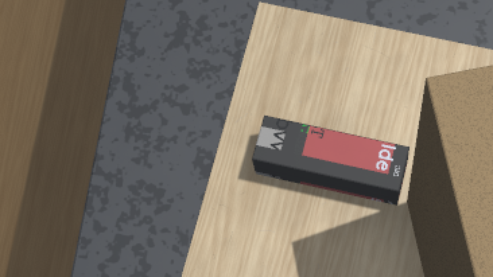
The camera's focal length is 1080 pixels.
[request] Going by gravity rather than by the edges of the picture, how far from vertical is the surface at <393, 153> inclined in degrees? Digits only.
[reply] 90
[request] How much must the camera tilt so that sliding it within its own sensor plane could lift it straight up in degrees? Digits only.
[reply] 68
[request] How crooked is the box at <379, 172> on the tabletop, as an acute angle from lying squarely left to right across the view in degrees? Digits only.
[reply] 15
